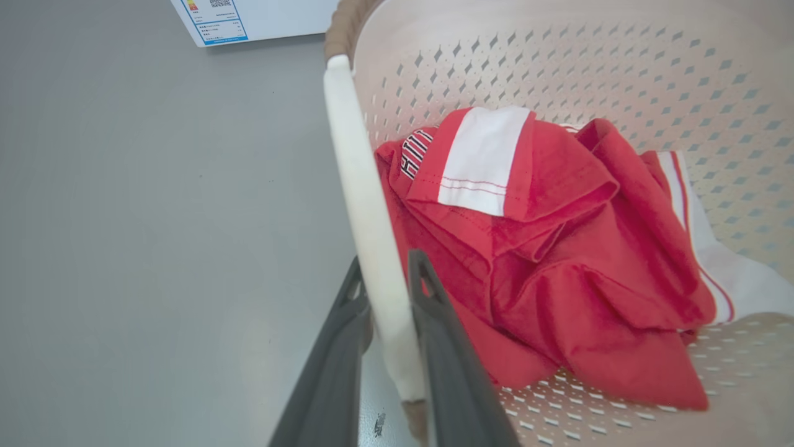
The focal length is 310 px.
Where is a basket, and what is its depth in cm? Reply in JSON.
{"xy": [673, 67], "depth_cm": 18.4}
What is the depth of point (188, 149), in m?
0.256
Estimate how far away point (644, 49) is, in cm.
18.3
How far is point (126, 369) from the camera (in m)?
0.203
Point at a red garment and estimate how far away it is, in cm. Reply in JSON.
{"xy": [569, 274], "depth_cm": 16.1}
